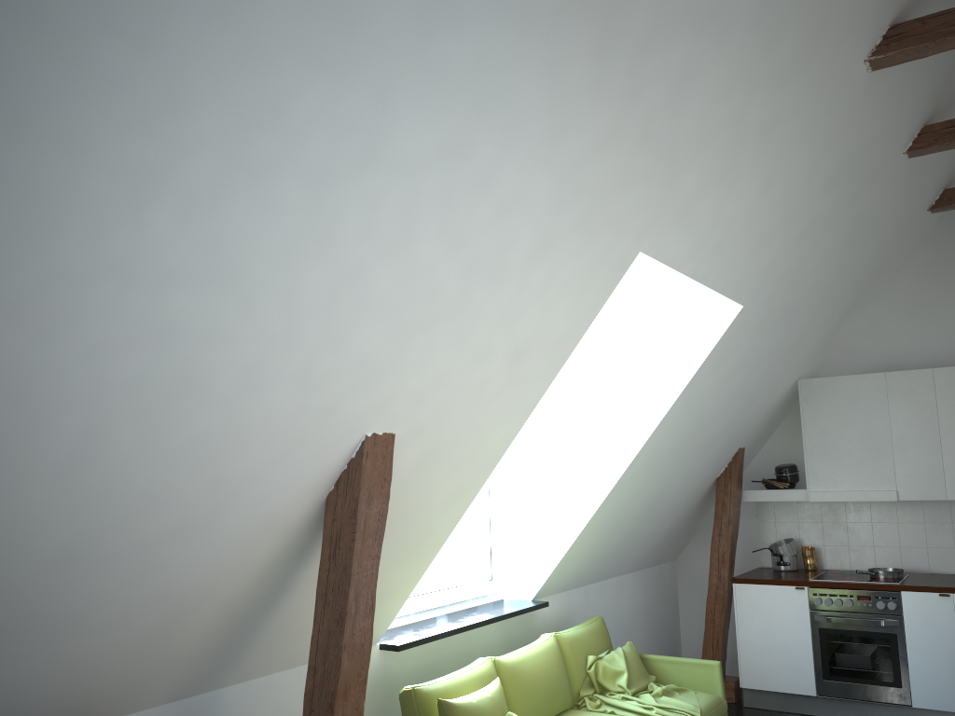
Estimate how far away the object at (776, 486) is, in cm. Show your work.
Endpoints: (761, 482), (795, 486)
Physical span: about 26.5 cm
Span in pixels = sqrt((795 - 761)^2 + (486 - 482)^2) = 34 px
Focal length: about 830 px
Distance from the camera = focal length * physical span / span in pixels = 830 * 26.5 / 34 = 646.9 cm
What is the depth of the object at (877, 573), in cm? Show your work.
Endpoints: (856, 572), (904, 572)
Physical span: about 34.4 cm
Span in pixels = 904 - 856 = 48 px
Distance from the camera = focal length * physical span / span in pixels = 830 * 34.4 / 48 = 594.8 cm
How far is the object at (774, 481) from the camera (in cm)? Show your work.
Endpoints: (751, 479), (796, 484)
Physical span: about 35.3 cm
Span in pixels = sqrt((796 - 751)^2 + (484 - 479)^2) = 45 px
Distance from the camera = focal length * physical span / span in pixels = 830 * 35.3 / 45 = 651.1 cm
